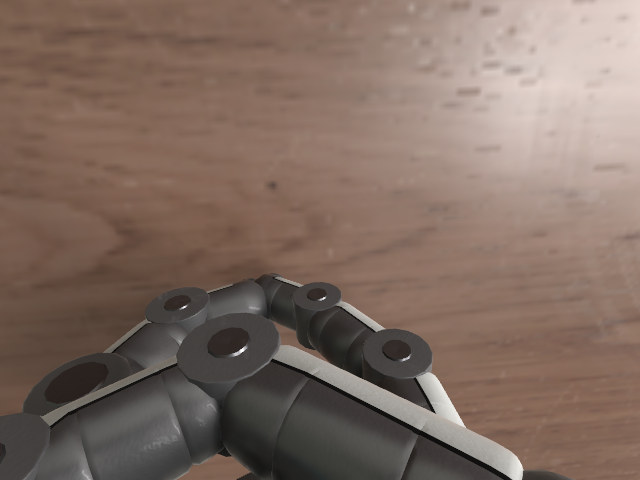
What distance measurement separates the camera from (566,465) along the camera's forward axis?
0.216 metres

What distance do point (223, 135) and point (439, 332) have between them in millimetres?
136

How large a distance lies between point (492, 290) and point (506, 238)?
2.7 centimetres

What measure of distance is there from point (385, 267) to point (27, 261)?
6.12 inches

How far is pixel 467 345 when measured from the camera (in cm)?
17.9

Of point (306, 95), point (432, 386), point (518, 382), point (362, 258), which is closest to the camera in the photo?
point (432, 386)

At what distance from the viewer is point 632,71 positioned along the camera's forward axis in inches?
5.39

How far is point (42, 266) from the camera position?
0.496 feet

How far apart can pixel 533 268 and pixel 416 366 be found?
11.4 cm

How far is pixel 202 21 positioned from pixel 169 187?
0.062m

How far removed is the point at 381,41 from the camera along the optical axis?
0.421ft

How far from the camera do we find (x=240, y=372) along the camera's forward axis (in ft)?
0.178

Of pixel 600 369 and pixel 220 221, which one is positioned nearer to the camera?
pixel 220 221

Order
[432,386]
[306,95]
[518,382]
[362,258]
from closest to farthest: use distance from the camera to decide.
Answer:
[432,386], [306,95], [362,258], [518,382]

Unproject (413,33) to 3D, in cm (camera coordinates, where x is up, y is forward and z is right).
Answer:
(7.5, 12.8, 3.4)

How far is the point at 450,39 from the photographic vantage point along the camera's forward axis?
0.424ft

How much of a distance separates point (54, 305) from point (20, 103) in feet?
0.280

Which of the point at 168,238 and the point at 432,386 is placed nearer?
the point at 432,386

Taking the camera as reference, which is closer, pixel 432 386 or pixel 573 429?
pixel 432 386

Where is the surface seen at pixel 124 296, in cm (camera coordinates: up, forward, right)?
(-2.5, 15.8, -8.8)

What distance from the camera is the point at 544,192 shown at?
0.152 meters

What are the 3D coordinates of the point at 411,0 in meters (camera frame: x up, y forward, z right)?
(0.085, 0.124, 0.032)

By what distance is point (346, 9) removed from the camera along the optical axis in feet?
0.407
